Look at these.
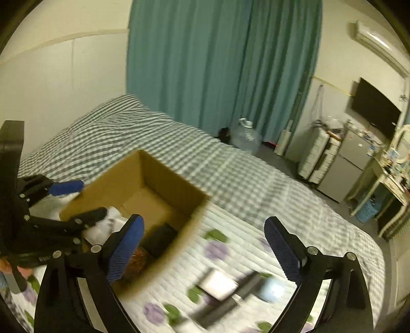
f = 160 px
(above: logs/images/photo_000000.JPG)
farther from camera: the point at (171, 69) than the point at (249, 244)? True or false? true
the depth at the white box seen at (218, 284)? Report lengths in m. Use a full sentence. The white box seen at (218, 284) sits 0.226 metres from the camera.
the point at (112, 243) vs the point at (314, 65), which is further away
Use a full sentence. Of the point at (112, 243) and the point at (314, 65), the camera is farther from the point at (314, 65).
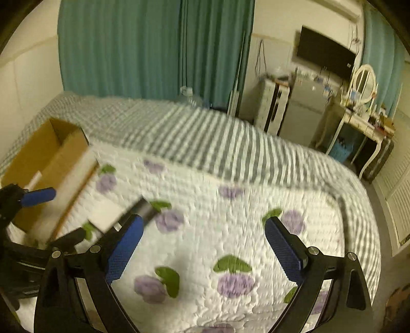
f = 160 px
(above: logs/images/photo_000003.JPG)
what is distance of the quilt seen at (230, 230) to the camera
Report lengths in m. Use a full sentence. The depth of the quilt seen at (230, 230) is 0.221 metres.
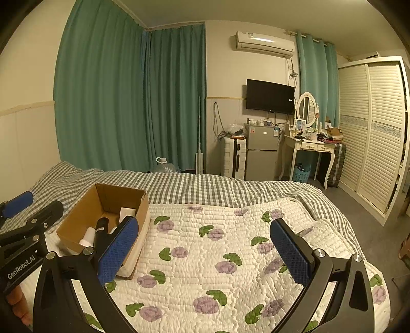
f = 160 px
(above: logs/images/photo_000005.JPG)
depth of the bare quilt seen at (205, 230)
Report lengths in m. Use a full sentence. From where the picture was taken, the bare quilt seen at (205, 230) is about 0.425 metres away.
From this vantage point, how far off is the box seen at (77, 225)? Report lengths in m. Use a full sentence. The box seen at (77, 225) appears at a camera distance of 0.300 metres.
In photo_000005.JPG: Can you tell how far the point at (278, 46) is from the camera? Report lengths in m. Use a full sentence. Measured from the camera, the point at (278, 46) is 1.528 metres away.
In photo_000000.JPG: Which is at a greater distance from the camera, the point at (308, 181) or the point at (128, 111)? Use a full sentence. Comparing how far the point at (308, 181) and the point at (128, 111) are from the camera, the farther is the point at (308, 181).
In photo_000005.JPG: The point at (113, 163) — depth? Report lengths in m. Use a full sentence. The estimated depth of the point at (113, 163) from the camera is 1.477 metres.
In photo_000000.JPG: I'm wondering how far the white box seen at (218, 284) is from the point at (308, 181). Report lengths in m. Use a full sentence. The estimated distance from the white box seen at (218, 284) to the point at (308, 181) is 1.753 metres.
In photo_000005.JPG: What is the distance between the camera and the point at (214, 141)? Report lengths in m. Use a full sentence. The distance between the lens and the point at (214, 141) is 2.256 metres.
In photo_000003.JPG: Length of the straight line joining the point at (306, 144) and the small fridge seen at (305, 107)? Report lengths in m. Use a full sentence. Measured in 3D, the distance from the point at (306, 144) to the small fridge seen at (305, 107) is 0.438 metres.
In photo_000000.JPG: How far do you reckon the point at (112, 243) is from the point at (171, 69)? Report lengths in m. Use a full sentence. As the crow flies, the point at (112, 243) to the point at (171, 69) is 1.284 metres.
